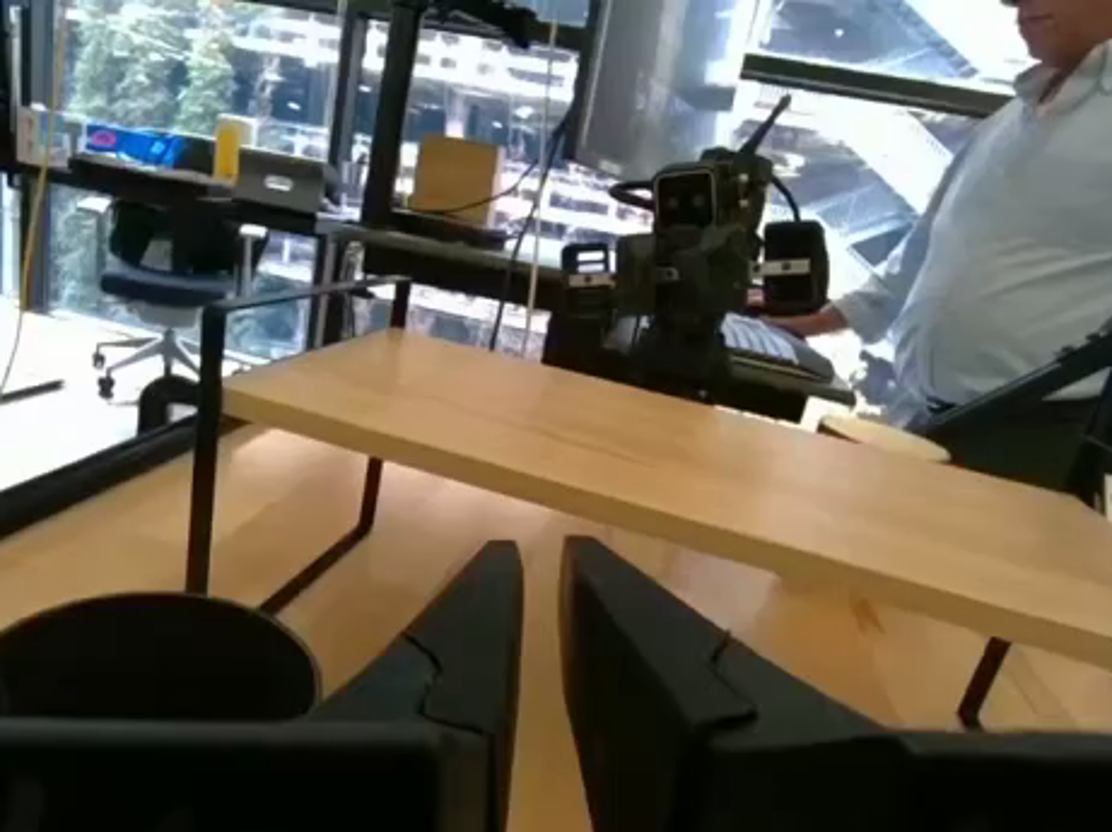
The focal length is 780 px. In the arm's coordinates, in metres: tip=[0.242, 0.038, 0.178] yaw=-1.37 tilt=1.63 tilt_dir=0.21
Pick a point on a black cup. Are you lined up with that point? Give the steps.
Black cup: at (126, 664)
Where the gripper would land if lowered straight down: below the picture
Error right in the picture ≈ -0.087 m
Error up in the picture ≈ 0.081 m
Picture right, in the arm's axes = (cos(yaw), sin(yaw)) = (cos(-1.37), sin(-1.37)) = (0.199, -0.980)
Picture up, in the arm's axes = (-sin(yaw), cos(yaw)) = (0.980, 0.199)
Move = error right × picture right + error up × picture up = -0.087 × (0.199, -0.980) + 0.081 × (0.980, 0.199) = (0.062, 0.101) m
Target = tip + move = (0.242, 0.038) + (0.062, 0.101) = (0.304, 0.139) m
Distance to move = √(0.062² + 0.101²) = 0.119 m
Lined up (within 0.02 m)? 0.119 ≥ 0.02, so no
